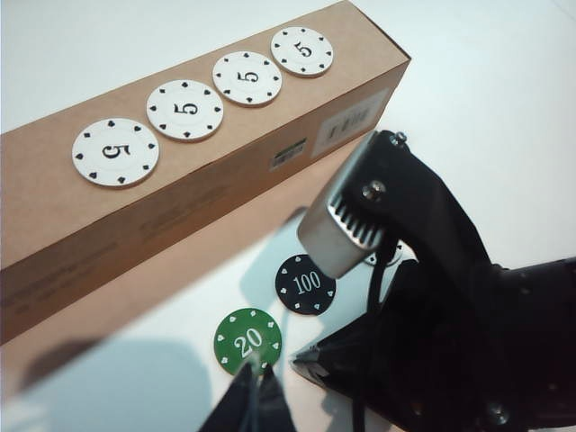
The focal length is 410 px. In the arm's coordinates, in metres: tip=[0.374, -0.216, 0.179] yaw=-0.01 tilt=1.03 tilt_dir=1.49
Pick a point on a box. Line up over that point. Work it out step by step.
Box: at (75, 233)
Spot straight below the gripper: (244, 422)
Error right in the picture ≈ -0.080 m
Error up in the picture ≈ 0.067 m
Picture right, in the arm's axes = (cos(yaw), sin(yaw)) = (cos(-0.01), sin(-0.01)) = (1.000, -0.010)
Picture up, in the arm's axes = (-sin(yaw), cos(yaw)) = (0.010, 1.000)
Move = error right × picture right + error up × picture up = -0.080 × (1.000, -0.010) + 0.067 × (0.010, 1.000) = (-0.079, 0.068) m
Target = tip + move = (0.374, -0.216) + (-0.079, 0.068) = (0.295, -0.148) m
Length of the move = √((-0.079)² + 0.068²) = 0.104 m
Already lined up (within 0.02 m)? 0.104 ≥ 0.02, so no
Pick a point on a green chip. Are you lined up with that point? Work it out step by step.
Green chip: at (248, 333)
Spot straight below the gripper: (244, 422)
Error right in the picture ≈ -0.001 m
Error up in the picture ≈ 0.045 m
Picture right, in the arm's axes = (cos(yaw), sin(yaw)) = (cos(-0.01), sin(-0.01)) = (1.000, -0.010)
Picture up, in the arm's axes = (-sin(yaw), cos(yaw)) = (0.010, 1.000)
Move = error right × picture right + error up × picture up = -0.001 × (1.000, -0.010) + 0.045 × (0.010, 1.000) = (-0.001, 0.045) m
Target = tip + move = (0.374, -0.216) + (-0.001, 0.045) = (0.373, -0.171) m
Length of the move = √((-0.001)² + 0.045²) = 0.045 m
Lined up (within 0.02 m)? 0.045 ≥ 0.02, so no
